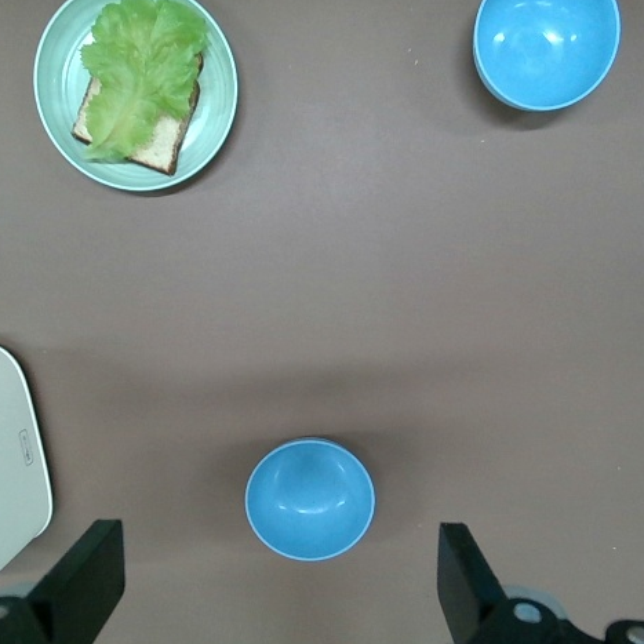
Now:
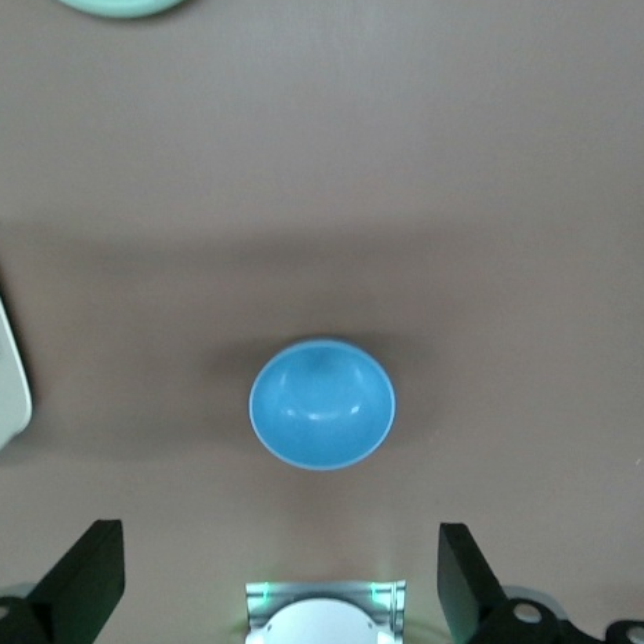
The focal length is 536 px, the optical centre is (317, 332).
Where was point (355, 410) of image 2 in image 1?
[340, 503]
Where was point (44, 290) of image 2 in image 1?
[71, 404]
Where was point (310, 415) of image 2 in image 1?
[301, 509]
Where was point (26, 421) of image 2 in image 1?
[47, 522]
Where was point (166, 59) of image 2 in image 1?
[176, 219]
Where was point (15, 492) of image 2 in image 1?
hidden
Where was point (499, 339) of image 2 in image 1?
[467, 434]
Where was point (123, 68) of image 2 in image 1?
[143, 227]
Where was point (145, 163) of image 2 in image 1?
[159, 297]
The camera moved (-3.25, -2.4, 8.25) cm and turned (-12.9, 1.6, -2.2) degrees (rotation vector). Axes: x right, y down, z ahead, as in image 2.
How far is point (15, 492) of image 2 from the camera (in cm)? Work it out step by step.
Match in image 1: hidden, so can't triangulate
Depth ≈ 59.1 cm
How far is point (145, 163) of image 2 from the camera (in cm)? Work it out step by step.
Match in image 1: (159, 297)
Lens distortion: small
With the camera's turn undone = (159, 297) rotated by (12.9, -1.6, 2.2) degrees = (139, 164)
Parallax in x = 139 - 145 = -6 px, too small to triangulate
Depth ≈ 46.1 cm
